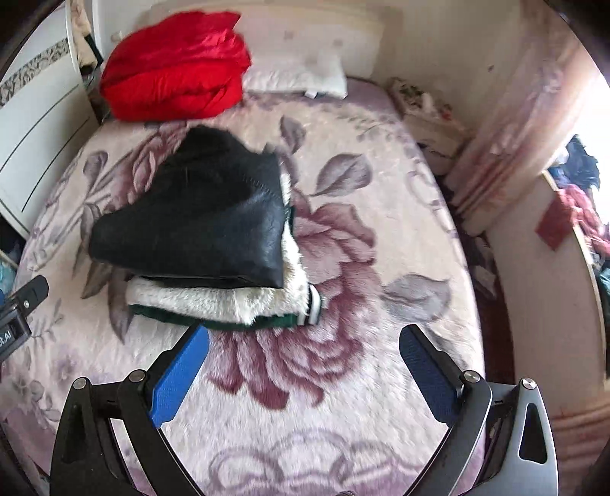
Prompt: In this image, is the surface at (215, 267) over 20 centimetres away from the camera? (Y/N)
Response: Y

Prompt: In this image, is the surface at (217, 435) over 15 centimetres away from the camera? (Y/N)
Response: Y

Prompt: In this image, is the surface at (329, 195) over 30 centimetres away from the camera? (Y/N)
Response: Y

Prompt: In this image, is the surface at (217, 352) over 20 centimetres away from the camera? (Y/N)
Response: Y

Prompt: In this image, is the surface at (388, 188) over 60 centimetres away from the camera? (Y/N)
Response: Y

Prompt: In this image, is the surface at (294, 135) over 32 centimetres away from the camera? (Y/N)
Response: Y

